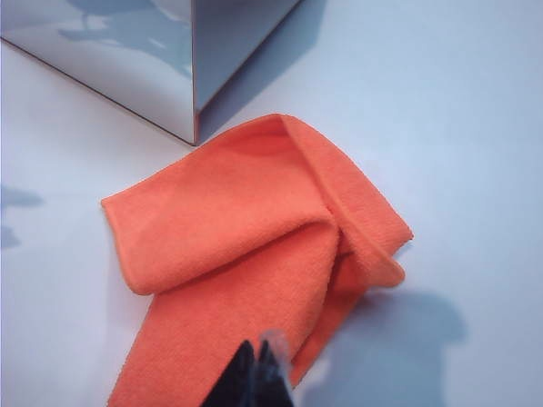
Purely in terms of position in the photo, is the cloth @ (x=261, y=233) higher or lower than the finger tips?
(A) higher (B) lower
A

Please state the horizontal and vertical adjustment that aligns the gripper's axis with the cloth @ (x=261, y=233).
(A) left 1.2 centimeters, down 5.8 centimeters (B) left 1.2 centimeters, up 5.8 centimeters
A

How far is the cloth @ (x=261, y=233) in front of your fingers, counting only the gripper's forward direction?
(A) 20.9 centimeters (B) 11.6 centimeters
B

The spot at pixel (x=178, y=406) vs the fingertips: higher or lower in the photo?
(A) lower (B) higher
A

